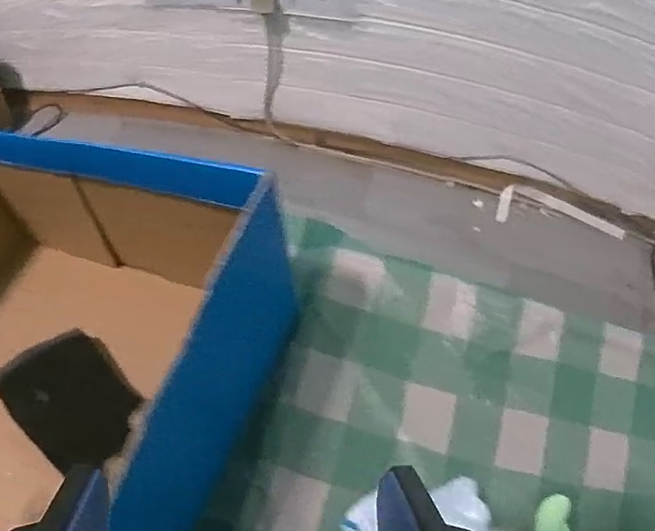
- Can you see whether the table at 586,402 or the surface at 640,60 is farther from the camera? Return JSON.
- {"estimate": "surface at 640,60"}
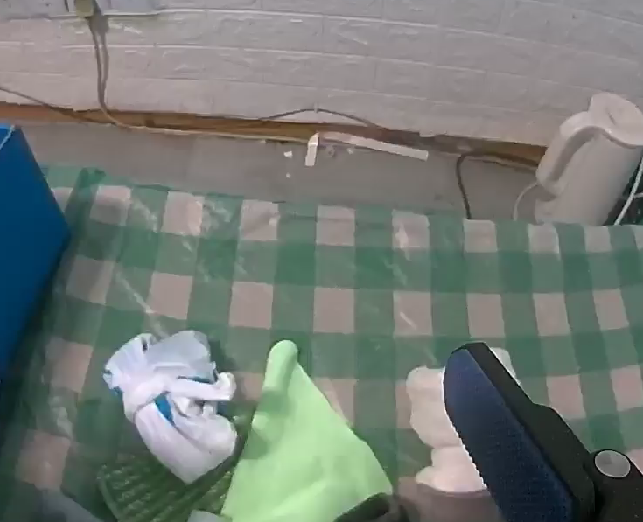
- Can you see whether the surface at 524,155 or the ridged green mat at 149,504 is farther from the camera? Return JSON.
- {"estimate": "surface at 524,155"}
